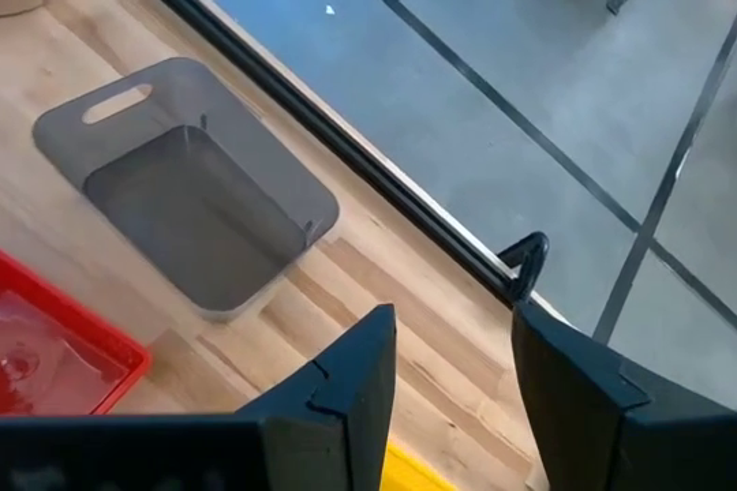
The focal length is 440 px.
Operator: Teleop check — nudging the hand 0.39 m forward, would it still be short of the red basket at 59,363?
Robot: Nope
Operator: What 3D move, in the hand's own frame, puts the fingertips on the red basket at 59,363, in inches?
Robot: The TCP reaches the red basket at 59,363 after a tool-frame translation of 10.9 in to the left, 5.5 in down and 7.0 in forward.
